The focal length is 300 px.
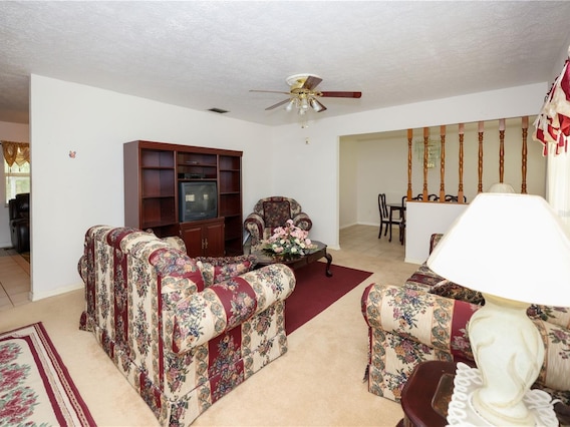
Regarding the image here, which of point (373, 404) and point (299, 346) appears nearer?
point (373, 404)

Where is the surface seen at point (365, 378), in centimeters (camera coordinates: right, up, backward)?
(53, -109, -200)

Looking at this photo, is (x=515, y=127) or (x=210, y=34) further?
(x=515, y=127)

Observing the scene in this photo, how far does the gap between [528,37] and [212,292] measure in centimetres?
328

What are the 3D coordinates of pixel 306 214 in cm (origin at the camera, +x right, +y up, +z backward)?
(42, -1, -605)

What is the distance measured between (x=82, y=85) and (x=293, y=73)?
2.57m

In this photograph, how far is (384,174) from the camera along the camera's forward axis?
27.4ft

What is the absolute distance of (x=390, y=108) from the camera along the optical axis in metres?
4.96

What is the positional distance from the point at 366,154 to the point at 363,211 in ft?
5.37

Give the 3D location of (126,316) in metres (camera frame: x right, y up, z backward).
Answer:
(-1.02, -0.66, -1.90)

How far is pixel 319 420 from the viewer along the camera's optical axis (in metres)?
1.69

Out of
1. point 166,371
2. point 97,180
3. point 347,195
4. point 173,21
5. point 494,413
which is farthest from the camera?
point 347,195

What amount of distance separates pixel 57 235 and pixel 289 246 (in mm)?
2750

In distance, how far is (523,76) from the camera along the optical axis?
12.0 ft

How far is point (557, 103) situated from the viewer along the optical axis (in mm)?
1817

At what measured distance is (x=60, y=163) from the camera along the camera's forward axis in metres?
3.43

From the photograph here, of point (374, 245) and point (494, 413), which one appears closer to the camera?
point (494, 413)

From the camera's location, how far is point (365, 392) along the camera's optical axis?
75.4 inches

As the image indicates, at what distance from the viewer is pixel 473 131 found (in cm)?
698

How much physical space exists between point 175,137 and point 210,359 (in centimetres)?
378

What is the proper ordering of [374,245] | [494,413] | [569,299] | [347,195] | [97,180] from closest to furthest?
[569,299] → [494,413] → [97,180] → [374,245] → [347,195]

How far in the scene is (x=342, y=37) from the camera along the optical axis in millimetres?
2496

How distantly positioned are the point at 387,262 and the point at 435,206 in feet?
3.63
